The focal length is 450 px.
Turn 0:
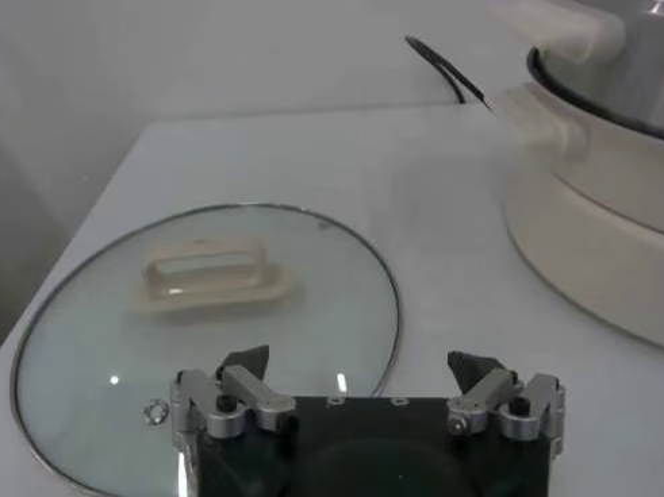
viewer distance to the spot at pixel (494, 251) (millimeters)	396
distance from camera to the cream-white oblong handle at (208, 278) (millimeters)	320
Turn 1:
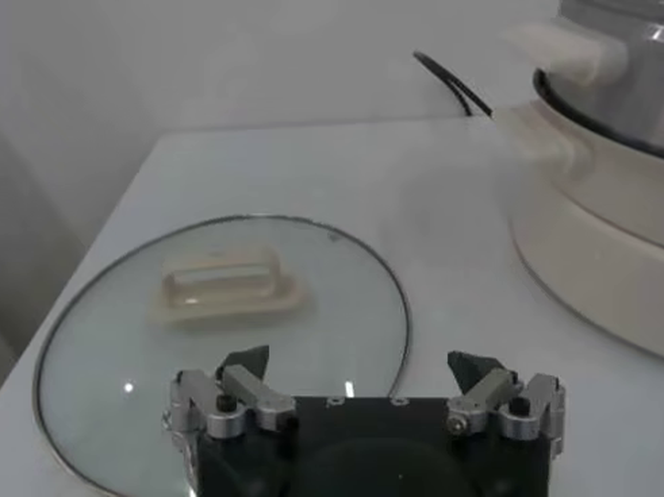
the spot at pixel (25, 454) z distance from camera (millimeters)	281
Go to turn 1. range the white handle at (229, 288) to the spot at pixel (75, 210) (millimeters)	517
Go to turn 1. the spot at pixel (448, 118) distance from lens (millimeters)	651
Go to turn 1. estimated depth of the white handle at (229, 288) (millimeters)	333
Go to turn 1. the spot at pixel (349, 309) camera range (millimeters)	362
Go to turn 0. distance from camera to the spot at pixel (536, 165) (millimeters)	342
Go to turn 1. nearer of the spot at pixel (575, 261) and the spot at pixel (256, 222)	spot at pixel (575, 261)
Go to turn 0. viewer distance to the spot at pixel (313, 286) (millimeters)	363
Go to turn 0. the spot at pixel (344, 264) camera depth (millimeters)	383
